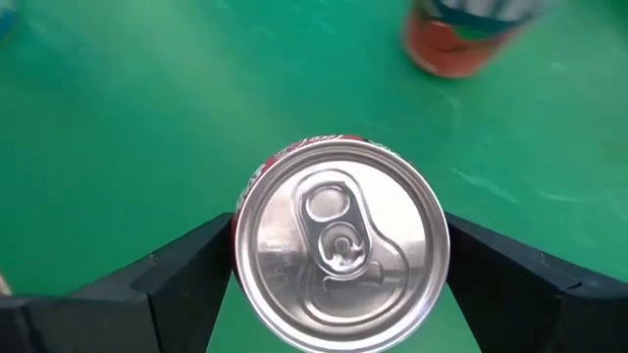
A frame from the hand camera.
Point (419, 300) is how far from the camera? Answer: I'd estimate 3.5 inches.
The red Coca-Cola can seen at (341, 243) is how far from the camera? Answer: I'd estimate 3.5 inches.
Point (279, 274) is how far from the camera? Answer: I'd estimate 3.5 inches.
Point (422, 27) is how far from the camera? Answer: I'd estimate 7.3 inches.
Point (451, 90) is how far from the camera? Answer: I'd estimate 8.7 inches.
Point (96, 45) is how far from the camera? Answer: I'd estimate 9.9 inches.
